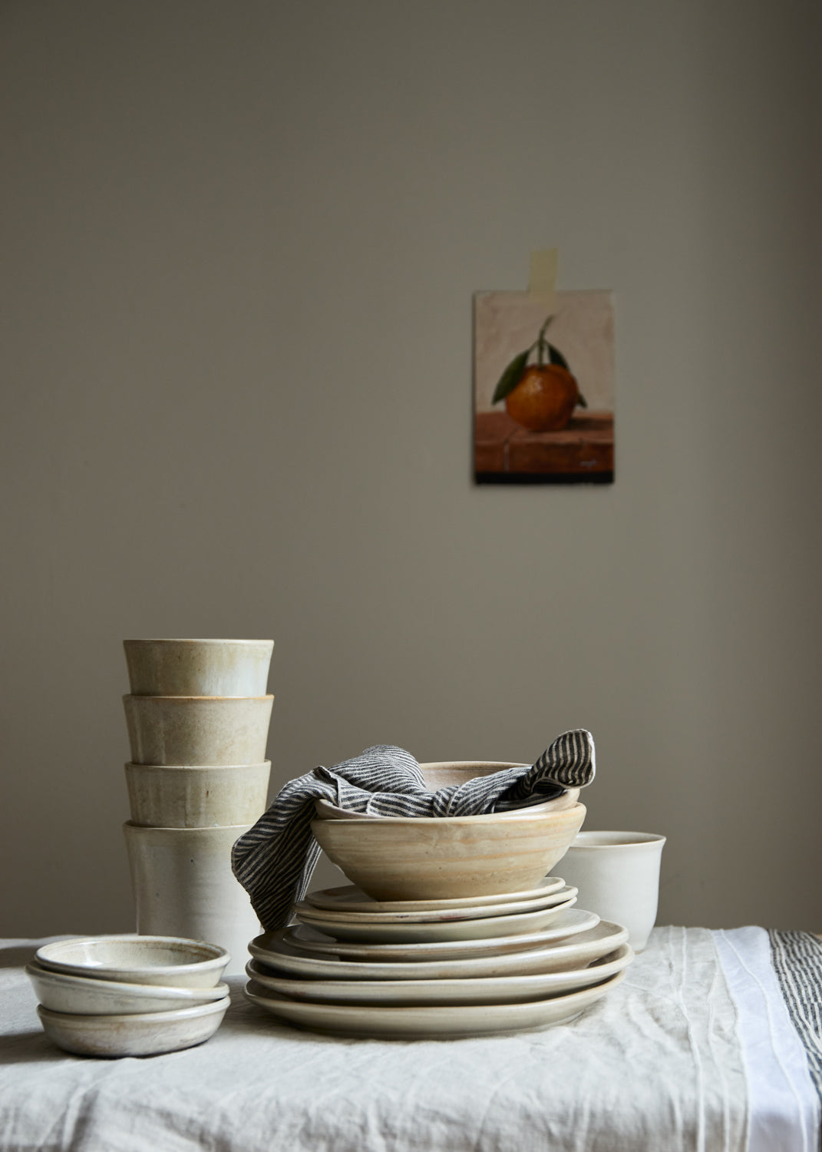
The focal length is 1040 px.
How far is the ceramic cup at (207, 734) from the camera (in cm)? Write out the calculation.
Endpoints: (127, 729), (268, 730)
Actual span ~ 12.7 cm
Span in the image = sqrt((268 - 127)**2 + (730 - 729)**2) = 141 px
Depth = focal length * actual span / span in the image = 1040 * 12.7 / 141 = 93.7 cm
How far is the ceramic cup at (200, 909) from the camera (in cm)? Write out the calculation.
Endpoints: (227, 826), (227, 975)
Actual span ~ 13.1 cm
Span in the image = 975 - 826 = 149 px
Depth = focal length * actual span / span in the image = 1040 * 13.1 / 149 = 91.4 cm
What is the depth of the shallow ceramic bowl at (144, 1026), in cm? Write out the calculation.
Endpoints: (36, 1012), (230, 1004)
Actual span ~ 11.9 cm
Span in the image = sqrt((230 - 36)**2 + (1012 - 1004)**2) = 194 px
Depth = focal length * actual span / span in the image = 1040 * 11.9 / 194 = 63.8 cm
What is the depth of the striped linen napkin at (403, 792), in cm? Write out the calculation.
Endpoints: (245, 890), (585, 730)
Actual span ~ 27.6 cm
Span in the image = sqrt((585 - 245)**2 + (890 - 730)**2) = 376 px
Depth = focal length * actual span / span in the image = 1040 * 27.6 / 376 = 76.3 cm
